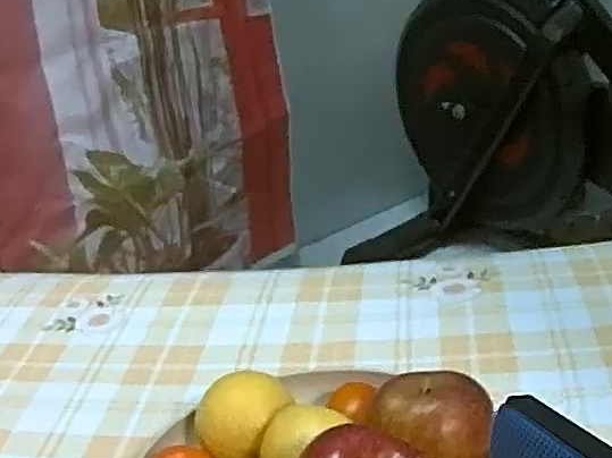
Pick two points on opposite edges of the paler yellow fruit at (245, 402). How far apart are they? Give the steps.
Actual size ≈ 5.1 cm
Edges: (213, 455), (263, 373)
Size in pixels = √((263 − 213)² + (455 − 373)²) = 96 px
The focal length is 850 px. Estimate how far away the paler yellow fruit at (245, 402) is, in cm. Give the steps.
Depth = focal length × actual size ÷ size in pixels = 850 × 5.1 ÷ 96 = 45.2 cm
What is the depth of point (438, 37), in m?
1.530
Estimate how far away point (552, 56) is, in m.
1.299
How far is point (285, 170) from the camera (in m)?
1.303
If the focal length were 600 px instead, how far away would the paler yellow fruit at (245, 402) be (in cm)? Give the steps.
Depth = focal length × actual size ÷ size in pixels = 600 × 5.1 ÷ 96 = 31.9 cm
